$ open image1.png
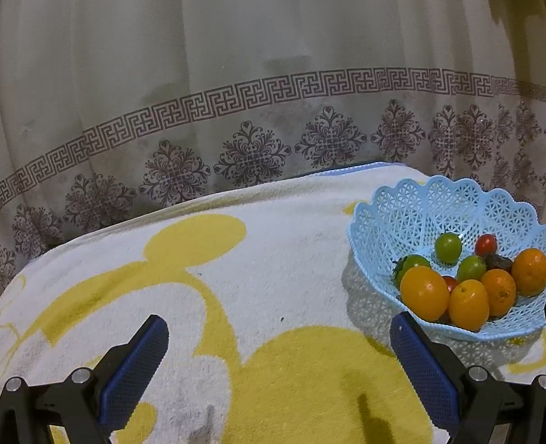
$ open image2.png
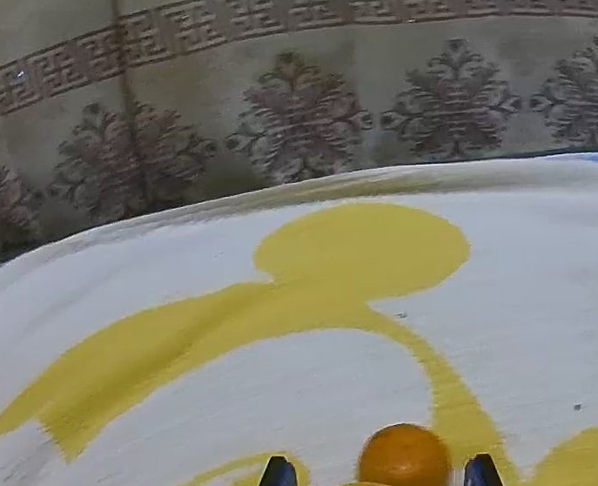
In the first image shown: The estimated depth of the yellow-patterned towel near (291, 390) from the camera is 17.2cm.
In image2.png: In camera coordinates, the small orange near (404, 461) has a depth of 19.5cm.
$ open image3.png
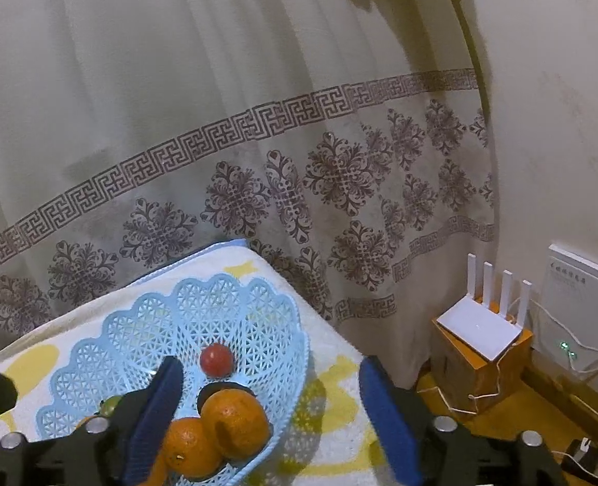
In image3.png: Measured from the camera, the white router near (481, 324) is 75.8cm away.
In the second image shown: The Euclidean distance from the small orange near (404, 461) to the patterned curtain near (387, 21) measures 38.9cm.
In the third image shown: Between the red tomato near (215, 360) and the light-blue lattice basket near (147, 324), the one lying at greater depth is the light-blue lattice basket.
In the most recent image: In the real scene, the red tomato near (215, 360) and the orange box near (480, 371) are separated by 72.0cm, point to point.
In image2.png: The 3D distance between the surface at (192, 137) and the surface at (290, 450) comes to 33.8cm.
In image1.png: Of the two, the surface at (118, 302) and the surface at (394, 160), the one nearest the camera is the surface at (118, 302).
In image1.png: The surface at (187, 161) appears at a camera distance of 49.7cm.
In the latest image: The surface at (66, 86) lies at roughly 36.5cm from the camera.
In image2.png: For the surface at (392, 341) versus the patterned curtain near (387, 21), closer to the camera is the surface at (392, 341).
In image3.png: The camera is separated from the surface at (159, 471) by 13.8cm.
